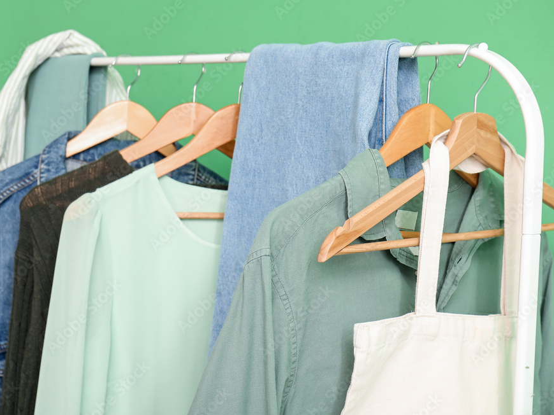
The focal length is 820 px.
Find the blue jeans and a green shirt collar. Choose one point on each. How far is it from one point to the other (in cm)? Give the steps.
Blue jeans: at (307, 132), depth ≈ 127.1 cm
Green shirt collar: at (474, 218), depth ≈ 126.0 cm
Gap across the image ≈ 28.9 cm
Depth gap = 127.1 - 126.0 = 1.1 cm
Total distance = √(gap across the image² + depth gap²) = √(28.9² + 1.1²) = 28.9 cm
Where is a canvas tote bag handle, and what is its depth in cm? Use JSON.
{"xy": [437, 218], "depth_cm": 108.8}
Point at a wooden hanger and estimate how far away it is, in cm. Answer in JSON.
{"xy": [419, 128], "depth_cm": 119.9}
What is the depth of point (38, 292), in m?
1.32
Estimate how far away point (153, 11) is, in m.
2.04
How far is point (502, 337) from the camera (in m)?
1.10
